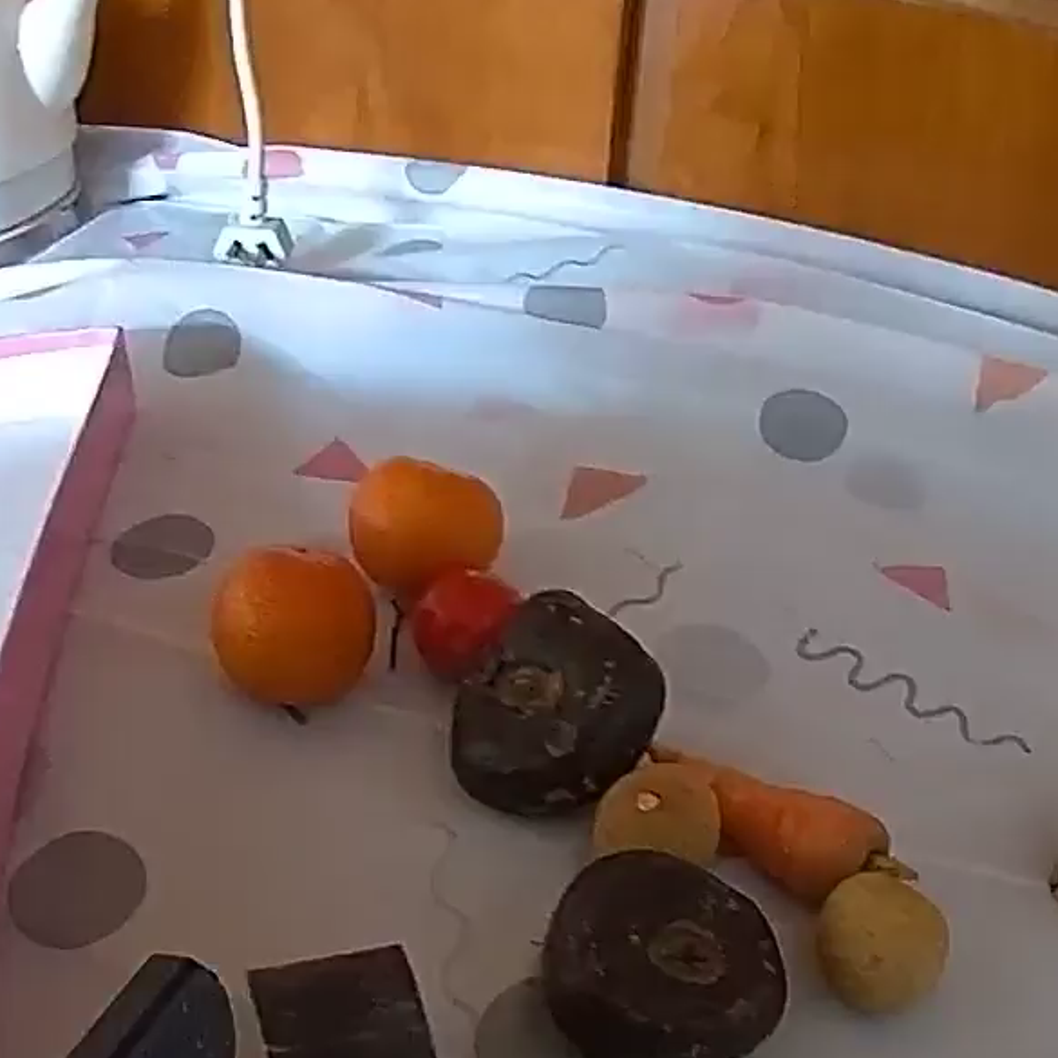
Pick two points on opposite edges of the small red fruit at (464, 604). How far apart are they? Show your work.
Physical span ≈ 2.6 cm
Endpoints: (426, 664), (486, 572)
Apparent span = √((486 - 426)² + (664 - 572)²) = 110 px
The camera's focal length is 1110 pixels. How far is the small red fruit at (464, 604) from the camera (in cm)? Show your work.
Distance from the camera = focal length × physical span / apparent span = 1110 × 2.6 / 110 = 26.2 cm
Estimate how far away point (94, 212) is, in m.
0.503
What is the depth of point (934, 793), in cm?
26.4
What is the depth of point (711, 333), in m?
0.391
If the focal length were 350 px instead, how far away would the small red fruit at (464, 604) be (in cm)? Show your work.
Distance from the camera = focal length × physical span / apparent span = 350 × 2.6 / 110 = 8.3 cm
